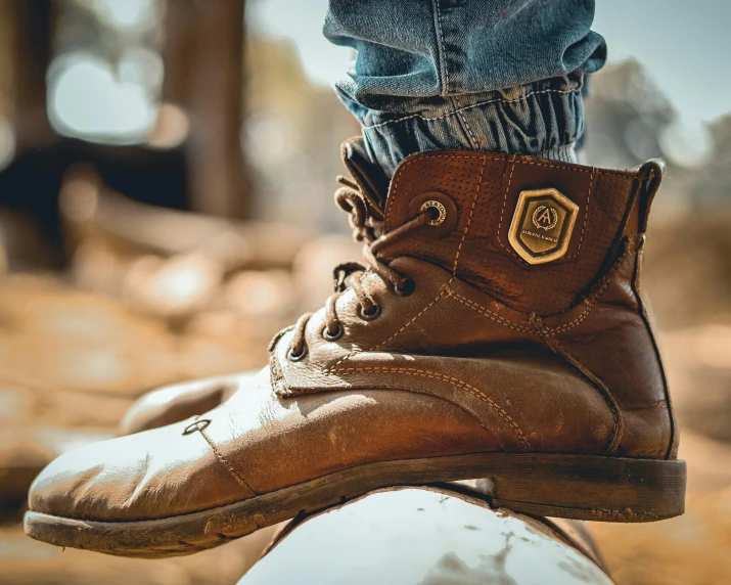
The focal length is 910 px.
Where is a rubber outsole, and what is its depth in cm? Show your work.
Pixel: (499, 484)
Edges: (29, 535), (683, 474)
Size in pixels = sqrt((683 - 29)^2 + (535 - 474)^2) = 657 px
Real size: about 29.8 cm
Depth = focal length * real size / size in pixels = 910 * 29.8 / 657 = 41.3 cm
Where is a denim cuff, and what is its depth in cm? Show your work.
Pixel: (482, 122)
Edges: (363, 134), (582, 114)
Size in pixels = sqrt((582 - 363)^2 + (134 - 114)^2) = 220 px
Real size: about 10.1 cm
Depth = focal length * real size / size in pixels = 910 * 10.1 / 220 = 41.8 cm
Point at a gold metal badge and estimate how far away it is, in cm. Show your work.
Pixel: (542, 225)
Edges: (529, 263), (555, 189)
Size in pixels = sqrt((555 - 529)^2 + (263 - 189)^2) = 78 px
Real size: about 3.5 cm
Depth = focal length * real size / size in pixels = 910 * 3.5 / 78 = 40.8 cm
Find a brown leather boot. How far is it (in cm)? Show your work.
Pixel: (419, 373)
Edges: (31, 532), (634, 281)
Size in pixels = sqrt((634 - 31)^2 + (532 - 281)^2) = 653 px
Real size: about 29.9 cm
Depth = focal length * real size / size in pixels = 910 * 29.9 / 653 = 41.7 cm
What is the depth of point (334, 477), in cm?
41.7
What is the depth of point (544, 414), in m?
0.407
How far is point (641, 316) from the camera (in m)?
0.428
